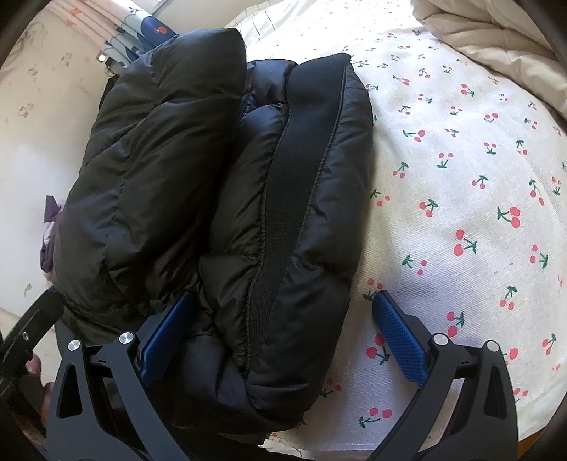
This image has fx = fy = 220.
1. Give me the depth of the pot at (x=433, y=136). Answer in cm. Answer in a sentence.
This photo doesn't show any pot.
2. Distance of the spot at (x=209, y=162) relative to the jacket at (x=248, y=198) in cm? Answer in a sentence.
My estimate is 3.2 centimetres.
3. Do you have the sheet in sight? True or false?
True.
